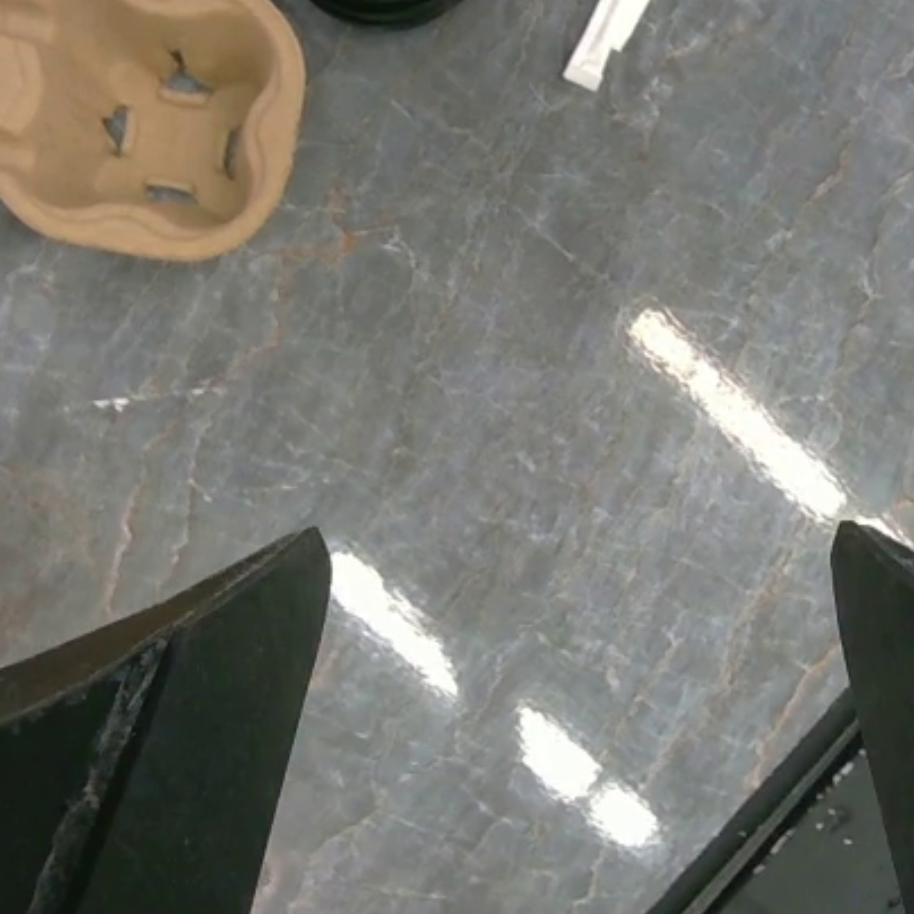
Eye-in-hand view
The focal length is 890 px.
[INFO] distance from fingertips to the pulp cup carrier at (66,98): 30 centimetres.
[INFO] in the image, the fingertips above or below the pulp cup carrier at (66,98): Below.
